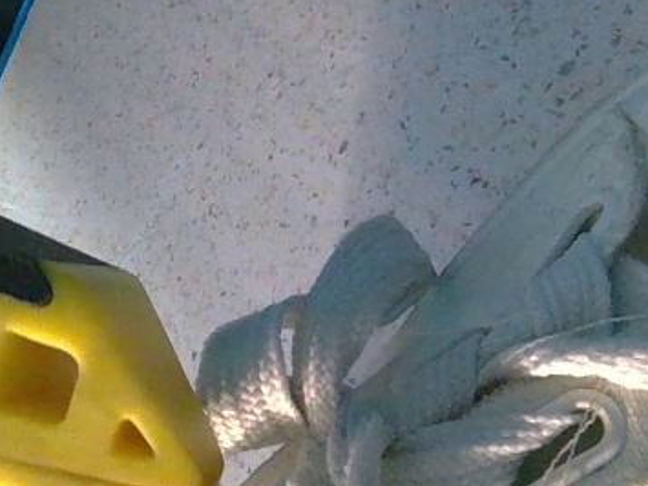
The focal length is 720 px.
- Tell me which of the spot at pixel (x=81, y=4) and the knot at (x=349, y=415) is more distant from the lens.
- the spot at pixel (x=81, y=4)
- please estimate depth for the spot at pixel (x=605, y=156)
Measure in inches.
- 5.2 in
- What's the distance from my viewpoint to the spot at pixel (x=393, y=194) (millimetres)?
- 236 mm
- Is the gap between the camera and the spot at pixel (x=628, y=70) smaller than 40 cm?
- yes
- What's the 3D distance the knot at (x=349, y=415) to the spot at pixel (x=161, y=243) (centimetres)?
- 24.0 cm
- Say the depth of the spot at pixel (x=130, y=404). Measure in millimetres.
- 93 mm
